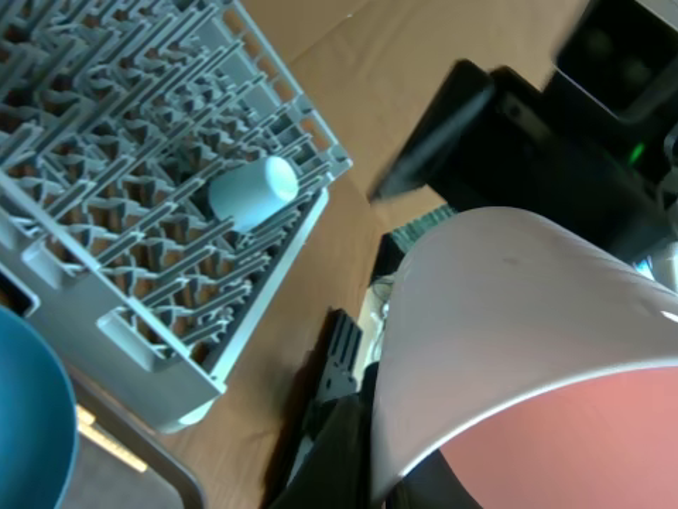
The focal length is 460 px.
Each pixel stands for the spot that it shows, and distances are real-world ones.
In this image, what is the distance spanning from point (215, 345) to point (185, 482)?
0.133 meters

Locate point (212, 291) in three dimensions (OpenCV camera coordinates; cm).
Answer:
(-14.3, 4.3, 53.6)

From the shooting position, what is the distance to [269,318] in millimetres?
610

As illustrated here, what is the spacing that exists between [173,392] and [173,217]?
0.213 metres

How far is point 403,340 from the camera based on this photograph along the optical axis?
0.260 feet

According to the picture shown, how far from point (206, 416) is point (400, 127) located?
64.1 centimetres

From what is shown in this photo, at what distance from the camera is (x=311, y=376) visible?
628 millimetres

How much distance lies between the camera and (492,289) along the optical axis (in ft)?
0.244

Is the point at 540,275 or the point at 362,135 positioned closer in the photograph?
the point at 540,275

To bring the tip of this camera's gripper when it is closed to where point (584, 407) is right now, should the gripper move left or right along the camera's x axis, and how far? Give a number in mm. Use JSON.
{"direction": "right", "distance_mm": 53}

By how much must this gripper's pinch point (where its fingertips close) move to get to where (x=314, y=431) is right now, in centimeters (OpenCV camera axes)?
(-3.5, 18.0, 46.1)

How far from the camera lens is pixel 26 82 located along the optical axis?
0.458 metres

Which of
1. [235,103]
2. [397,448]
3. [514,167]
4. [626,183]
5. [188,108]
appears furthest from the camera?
[235,103]

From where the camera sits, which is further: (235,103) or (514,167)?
(235,103)

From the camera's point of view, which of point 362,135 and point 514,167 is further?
point 362,135

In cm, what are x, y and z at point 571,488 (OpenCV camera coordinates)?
(5.4, 5.4, 10.1)

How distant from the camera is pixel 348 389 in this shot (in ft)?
2.131

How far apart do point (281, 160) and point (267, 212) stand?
0.064 meters

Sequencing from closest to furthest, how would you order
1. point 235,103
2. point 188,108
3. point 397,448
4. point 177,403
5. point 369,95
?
1. point 397,448
2. point 177,403
3. point 188,108
4. point 235,103
5. point 369,95

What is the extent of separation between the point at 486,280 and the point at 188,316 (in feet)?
1.526

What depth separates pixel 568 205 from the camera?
199mm

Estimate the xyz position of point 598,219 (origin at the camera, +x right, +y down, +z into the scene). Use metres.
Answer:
(0.114, -0.015, 0.193)

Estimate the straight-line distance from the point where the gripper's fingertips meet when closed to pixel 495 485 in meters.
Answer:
0.039

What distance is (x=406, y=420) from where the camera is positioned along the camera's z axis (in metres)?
0.062

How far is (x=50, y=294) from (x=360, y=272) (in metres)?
0.557

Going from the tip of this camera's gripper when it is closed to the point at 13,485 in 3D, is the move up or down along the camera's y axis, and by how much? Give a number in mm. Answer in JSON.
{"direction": "down", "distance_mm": 122}

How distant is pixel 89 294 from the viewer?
1.172 ft
